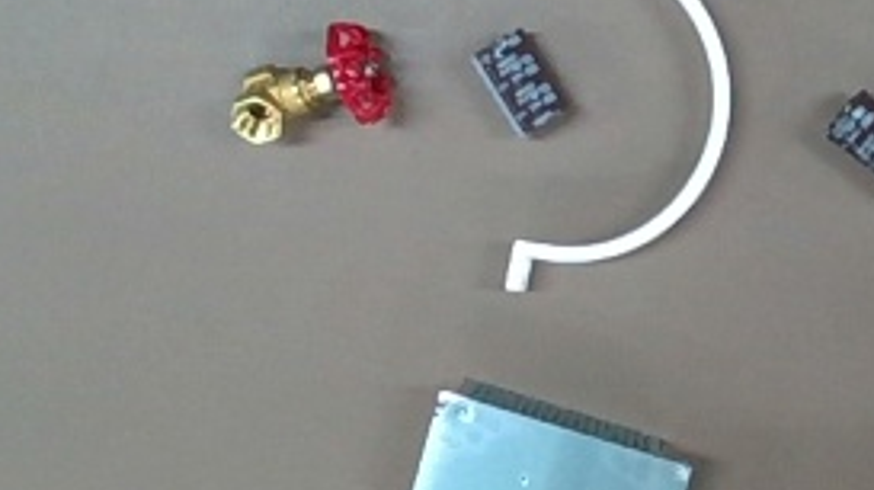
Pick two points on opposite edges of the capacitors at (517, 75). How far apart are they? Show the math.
Real size ≈ 5.0 cm
Endpoints: (496, 40), (549, 128)
Size in the image = √((549 − 496)² + (128 − 40)²) = 103 px
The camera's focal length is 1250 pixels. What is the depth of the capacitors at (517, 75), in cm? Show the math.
Depth = focal length × real size / size in the image = 1250 × 5.0 / 103 = 60.7 cm
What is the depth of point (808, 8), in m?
0.614
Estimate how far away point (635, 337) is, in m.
0.641
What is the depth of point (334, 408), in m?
0.656
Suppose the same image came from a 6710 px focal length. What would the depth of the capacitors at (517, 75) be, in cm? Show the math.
Depth = focal length × real size / size in the image = 6710 × 5.0 / 103 = 325.7 cm
